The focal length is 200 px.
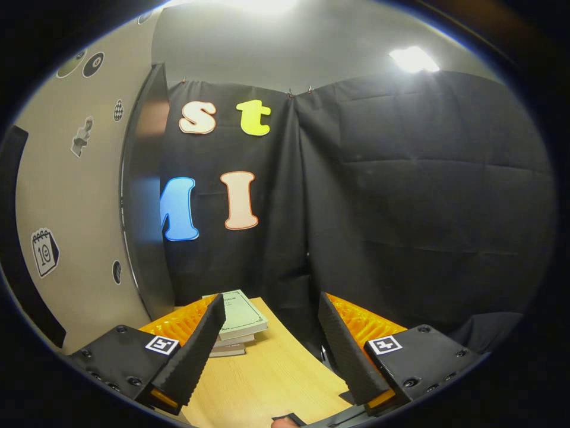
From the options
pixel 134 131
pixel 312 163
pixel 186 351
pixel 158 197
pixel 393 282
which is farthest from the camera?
pixel 312 163

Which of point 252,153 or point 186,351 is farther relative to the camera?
point 252,153

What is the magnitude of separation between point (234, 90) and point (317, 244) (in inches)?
41.31

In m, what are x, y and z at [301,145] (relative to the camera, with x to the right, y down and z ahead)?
(0.089, -0.400, 0.925)

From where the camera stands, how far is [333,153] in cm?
79.1

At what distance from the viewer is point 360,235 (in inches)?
28.42

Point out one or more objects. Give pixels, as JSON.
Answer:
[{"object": "wooden table", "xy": [271, 380]}, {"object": "open cabinet door", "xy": [69, 226]}]

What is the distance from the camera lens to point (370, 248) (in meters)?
0.69

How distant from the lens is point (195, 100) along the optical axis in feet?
2.37

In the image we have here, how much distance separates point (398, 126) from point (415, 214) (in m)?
0.39

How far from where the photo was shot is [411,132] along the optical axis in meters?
0.54

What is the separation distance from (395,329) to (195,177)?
2.790 feet

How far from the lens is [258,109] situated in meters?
0.90

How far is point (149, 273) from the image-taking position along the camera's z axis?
33.5cm

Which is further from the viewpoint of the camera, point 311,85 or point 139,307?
point 311,85

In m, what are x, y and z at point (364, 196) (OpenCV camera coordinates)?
(0.318, -0.080, 0.704)

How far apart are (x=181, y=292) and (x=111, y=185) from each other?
0.71 metres

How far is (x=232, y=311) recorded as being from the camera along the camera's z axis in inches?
21.73
